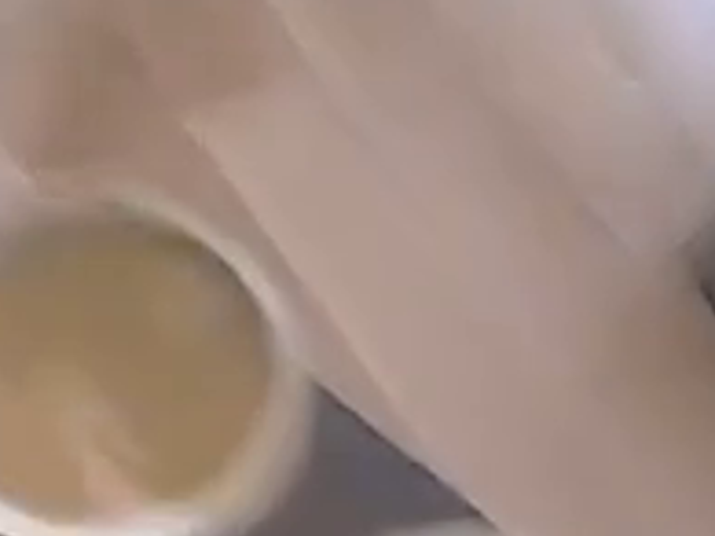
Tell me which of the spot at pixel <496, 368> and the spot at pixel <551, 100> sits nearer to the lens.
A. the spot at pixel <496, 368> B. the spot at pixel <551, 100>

A

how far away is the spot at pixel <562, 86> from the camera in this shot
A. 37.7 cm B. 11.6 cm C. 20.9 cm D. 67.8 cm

A

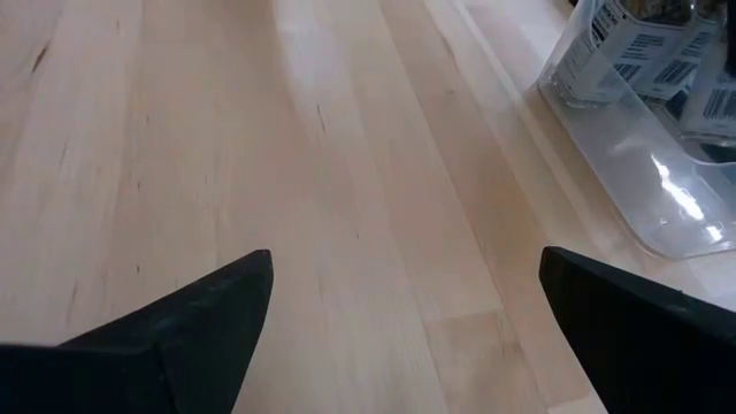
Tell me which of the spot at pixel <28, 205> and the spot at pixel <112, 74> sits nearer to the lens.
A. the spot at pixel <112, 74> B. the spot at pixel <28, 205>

B

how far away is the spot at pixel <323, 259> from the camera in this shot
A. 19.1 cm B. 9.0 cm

A

